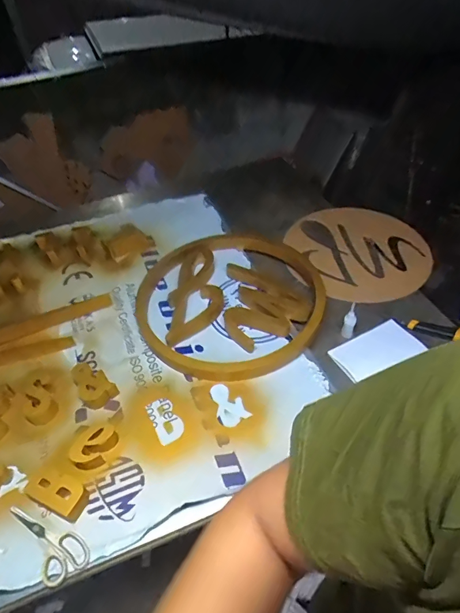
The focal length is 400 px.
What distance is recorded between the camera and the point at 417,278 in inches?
47.91

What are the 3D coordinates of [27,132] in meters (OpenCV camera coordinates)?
(-0.905, -0.781, 1.773)

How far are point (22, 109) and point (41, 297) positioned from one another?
1.074 metres

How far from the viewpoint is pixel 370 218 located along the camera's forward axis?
1.314 meters

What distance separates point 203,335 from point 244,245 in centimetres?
34.5

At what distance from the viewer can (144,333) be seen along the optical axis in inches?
38.91

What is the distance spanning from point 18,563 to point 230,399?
0.477 m

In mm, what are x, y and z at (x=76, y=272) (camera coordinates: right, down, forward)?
(-464, -102, 1195)

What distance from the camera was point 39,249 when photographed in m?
1.276

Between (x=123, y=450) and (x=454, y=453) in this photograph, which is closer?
(x=454, y=453)

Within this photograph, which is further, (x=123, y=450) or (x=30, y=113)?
(x=30, y=113)

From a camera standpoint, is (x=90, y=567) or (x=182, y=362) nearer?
(x=90, y=567)

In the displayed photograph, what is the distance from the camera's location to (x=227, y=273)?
113.8 centimetres

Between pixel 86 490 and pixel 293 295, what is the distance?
647 millimetres

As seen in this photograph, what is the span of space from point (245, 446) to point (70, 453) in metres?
0.355

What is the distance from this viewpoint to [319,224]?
1.330m

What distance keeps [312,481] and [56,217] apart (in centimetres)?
205.2

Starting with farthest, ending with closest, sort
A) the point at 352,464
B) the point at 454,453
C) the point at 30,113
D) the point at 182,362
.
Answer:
the point at 30,113 → the point at 182,362 → the point at 352,464 → the point at 454,453

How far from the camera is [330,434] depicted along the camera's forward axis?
0.901 ft

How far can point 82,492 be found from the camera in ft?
2.392

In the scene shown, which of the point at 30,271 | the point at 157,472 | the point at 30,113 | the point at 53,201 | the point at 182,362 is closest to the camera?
the point at 157,472

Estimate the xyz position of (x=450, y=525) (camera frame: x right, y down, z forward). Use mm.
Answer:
(98, 97, 176)

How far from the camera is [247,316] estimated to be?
0.995m
